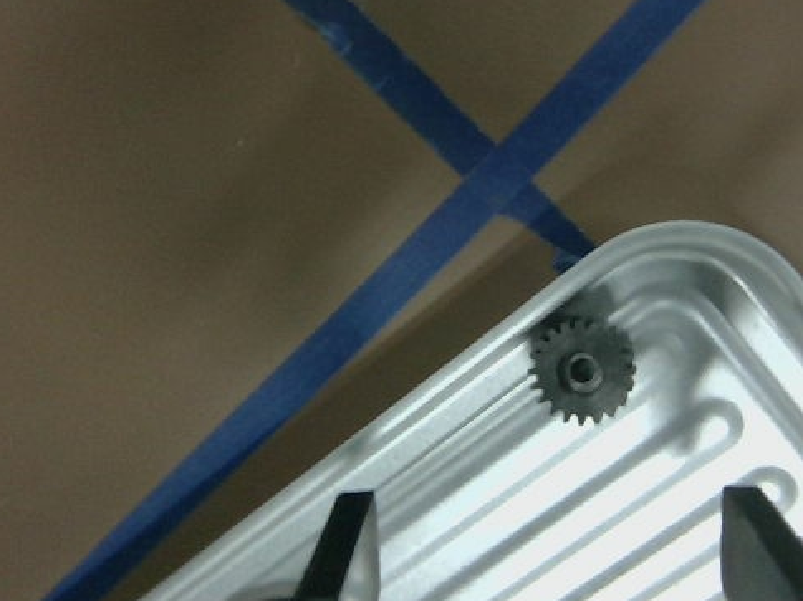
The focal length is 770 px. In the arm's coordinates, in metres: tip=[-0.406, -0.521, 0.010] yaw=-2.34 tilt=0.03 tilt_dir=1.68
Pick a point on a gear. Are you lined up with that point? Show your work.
Gear: pixel (583, 358)
Spot straight below the gripper: (543, 493)
Offset right in the image ≈ 0.009 m
Offset up in the image ≈ 0.034 m
Image right, in the arm's axes = (cos(yaw), sin(yaw)) = (cos(-2.34), sin(-2.34)) = (-0.696, -0.718)
Image up, in the arm's axes = (-sin(yaw), cos(yaw)) = (0.718, -0.696)
Move = offset right × image right + offset up × image up = 0.009 × (-0.696, -0.718) + 0.034 × (0.718, -0.696) = (0.018, -0.030) m
Target = tip + move = (-0.406, -0.521) + (0.018, -0.030) = (-0.388, -0.551) m
Distance to move = √(0.018² + (-0.030)²) = 0.035 m
Lined up (within 0.02 m)? 0.035 ≥ 0.02, so no
